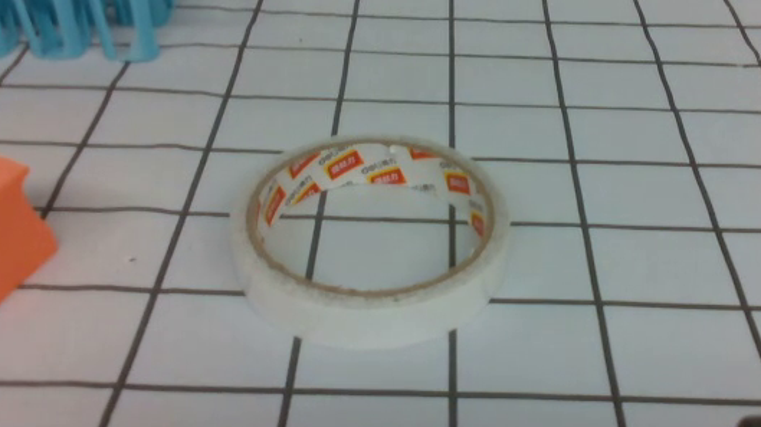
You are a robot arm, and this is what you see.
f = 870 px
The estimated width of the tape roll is 3.8 in.
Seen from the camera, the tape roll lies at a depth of 11.0 in.
